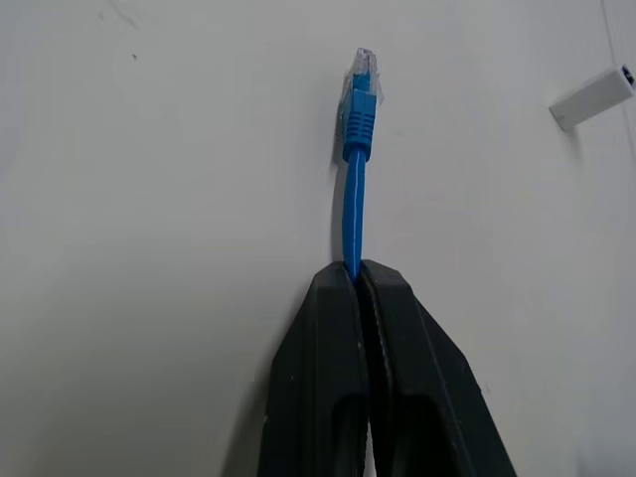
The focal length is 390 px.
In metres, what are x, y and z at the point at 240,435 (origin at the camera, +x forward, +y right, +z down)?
(0.080, -0.015, 0.041)

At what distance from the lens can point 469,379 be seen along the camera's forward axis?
6.3 cm

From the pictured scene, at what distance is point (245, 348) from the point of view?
86 mm

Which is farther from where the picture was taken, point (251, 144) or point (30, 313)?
point (251, 144)

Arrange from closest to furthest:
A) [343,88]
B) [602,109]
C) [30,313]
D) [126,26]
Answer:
[30,313]
[126,26]
[343,88]
[602,109]

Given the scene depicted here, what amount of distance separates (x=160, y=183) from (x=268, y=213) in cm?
2.7

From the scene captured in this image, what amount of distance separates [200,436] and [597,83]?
24.2 cm

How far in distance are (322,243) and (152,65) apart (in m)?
0.061

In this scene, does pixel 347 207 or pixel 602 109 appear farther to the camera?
pixel 602 109

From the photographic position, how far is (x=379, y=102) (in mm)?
129

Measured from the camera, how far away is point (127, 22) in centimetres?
9.2

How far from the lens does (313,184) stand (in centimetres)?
11.0

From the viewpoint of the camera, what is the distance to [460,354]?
6.7 cm

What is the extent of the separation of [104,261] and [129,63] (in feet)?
0.154

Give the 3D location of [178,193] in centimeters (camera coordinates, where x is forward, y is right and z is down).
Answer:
(8.8, -3.0, -1.0)

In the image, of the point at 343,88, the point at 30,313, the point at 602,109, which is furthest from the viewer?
the point at 602,109

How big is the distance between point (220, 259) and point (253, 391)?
3.0cm

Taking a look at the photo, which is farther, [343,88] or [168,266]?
[343,88]

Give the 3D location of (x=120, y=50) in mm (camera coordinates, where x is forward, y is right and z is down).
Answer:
(89, -44, -43)

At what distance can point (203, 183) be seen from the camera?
0.092 metres

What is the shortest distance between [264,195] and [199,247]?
0.023 m

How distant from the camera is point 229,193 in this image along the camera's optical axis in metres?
0.095

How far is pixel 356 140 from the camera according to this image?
99mm
